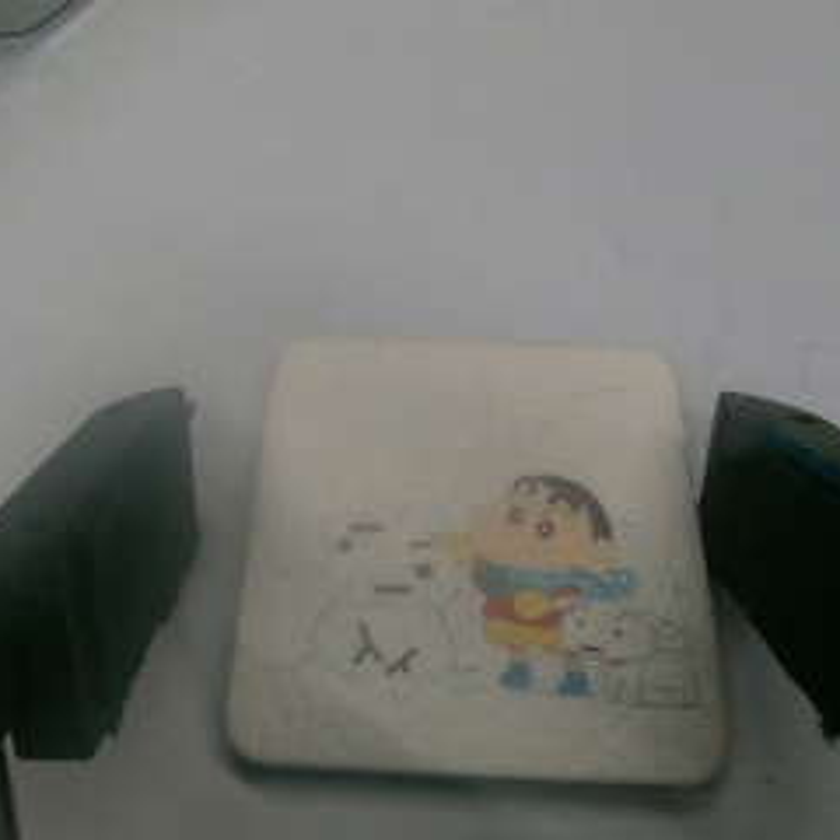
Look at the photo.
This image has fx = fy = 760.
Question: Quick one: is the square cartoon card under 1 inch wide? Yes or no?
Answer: No.

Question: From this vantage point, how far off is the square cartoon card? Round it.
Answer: About 4 inches.

